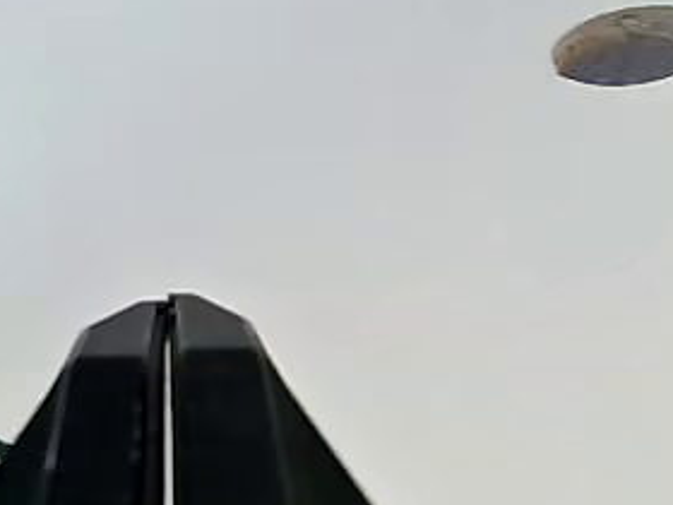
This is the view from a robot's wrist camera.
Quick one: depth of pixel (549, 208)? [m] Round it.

approx. 0.27 m

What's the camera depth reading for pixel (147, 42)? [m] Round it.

approx. 0.44 m

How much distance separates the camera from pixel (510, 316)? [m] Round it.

approx. 0.24 m

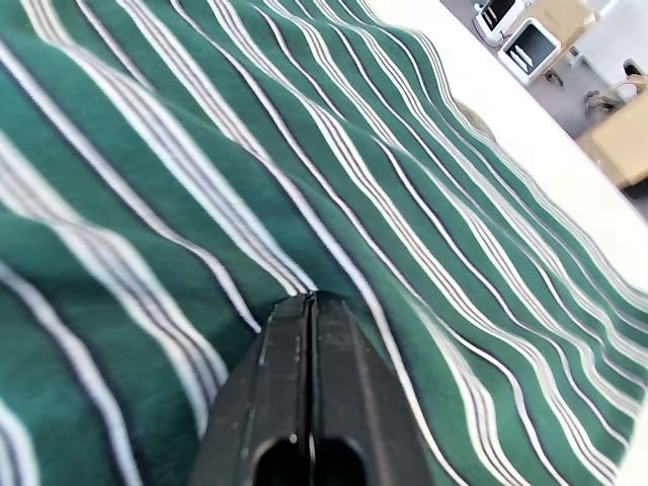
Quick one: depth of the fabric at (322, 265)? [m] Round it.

approx. 0.10 m

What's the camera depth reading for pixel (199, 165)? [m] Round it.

approx. 0.10 m

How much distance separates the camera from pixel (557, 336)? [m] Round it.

approx. 0.15 m

